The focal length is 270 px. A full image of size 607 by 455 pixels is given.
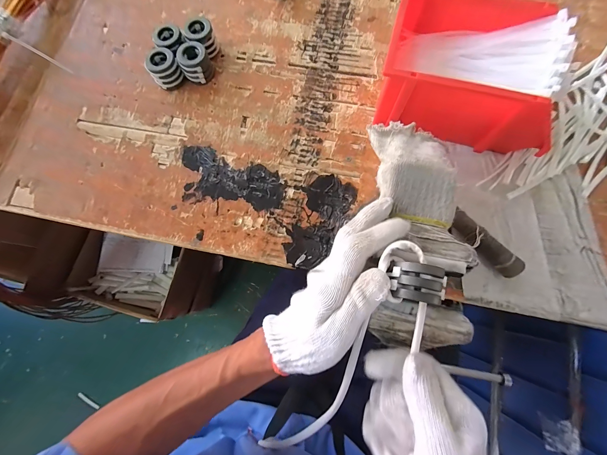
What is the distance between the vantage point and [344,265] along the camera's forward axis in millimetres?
233

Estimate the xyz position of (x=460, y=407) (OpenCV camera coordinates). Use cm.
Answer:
(12.0, 13.7, 20.3)

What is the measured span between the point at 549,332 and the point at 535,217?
20.13 inches

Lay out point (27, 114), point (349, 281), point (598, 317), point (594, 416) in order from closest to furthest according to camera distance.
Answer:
point (349, 281), point (598, 317), point (27, 114), point (594, 416)

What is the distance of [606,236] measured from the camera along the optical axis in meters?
0.383

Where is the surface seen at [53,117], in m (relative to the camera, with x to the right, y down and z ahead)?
(-0.429, -0.189, 0.455)

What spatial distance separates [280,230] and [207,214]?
4.58 inches

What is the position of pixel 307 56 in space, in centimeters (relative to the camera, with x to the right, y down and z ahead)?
(0.7, -30.0, 46.7)

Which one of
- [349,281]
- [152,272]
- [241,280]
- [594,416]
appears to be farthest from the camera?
[241,280]

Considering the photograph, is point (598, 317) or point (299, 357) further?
point (598, 317)

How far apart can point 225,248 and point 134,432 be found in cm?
22.0

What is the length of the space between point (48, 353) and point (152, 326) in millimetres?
499

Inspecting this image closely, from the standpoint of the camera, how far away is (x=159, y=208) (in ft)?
1.354

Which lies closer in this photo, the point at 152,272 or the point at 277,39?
the point at 277,39

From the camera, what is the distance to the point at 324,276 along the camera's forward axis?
0.813 ft

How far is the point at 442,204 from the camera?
276 millimetres

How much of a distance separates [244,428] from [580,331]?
74.9 centimetres

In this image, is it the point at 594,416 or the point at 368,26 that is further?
the point at 594,416

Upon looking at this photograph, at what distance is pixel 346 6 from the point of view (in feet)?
1.619

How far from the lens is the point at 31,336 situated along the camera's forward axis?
1193 millimetres

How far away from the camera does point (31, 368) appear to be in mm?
1174

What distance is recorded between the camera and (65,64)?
0.481 m

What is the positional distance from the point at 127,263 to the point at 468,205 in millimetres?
993
